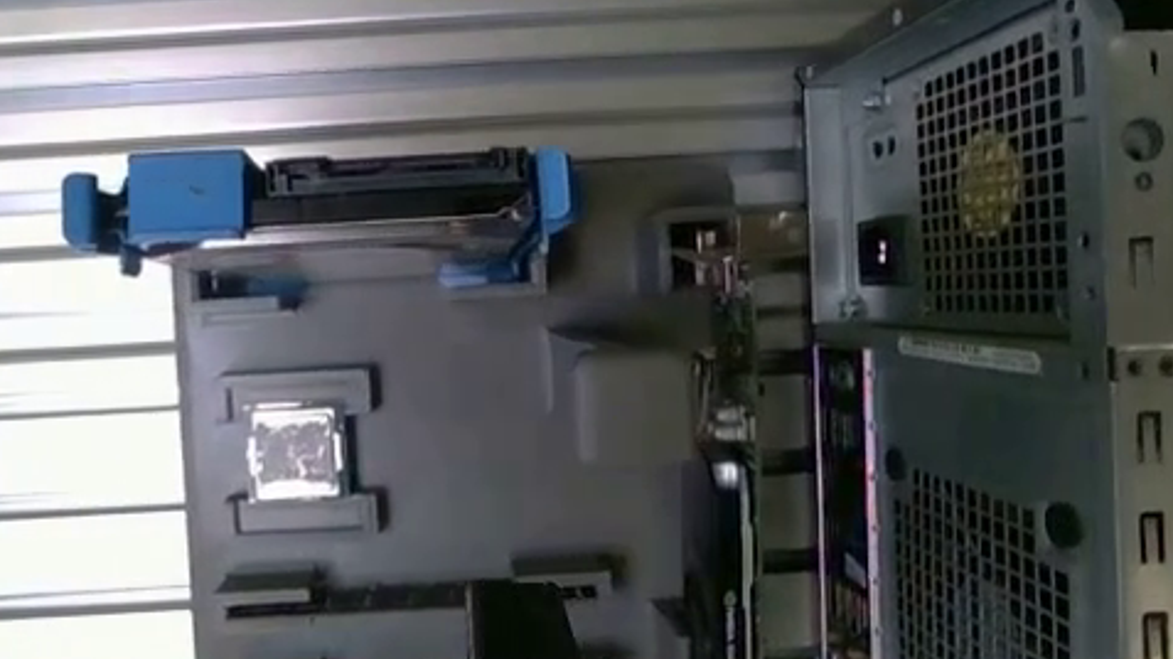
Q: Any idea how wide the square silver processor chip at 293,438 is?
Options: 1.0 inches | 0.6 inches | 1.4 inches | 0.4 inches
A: 1.4 inches
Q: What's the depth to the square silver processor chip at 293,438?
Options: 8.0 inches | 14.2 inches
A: 14.2 inches
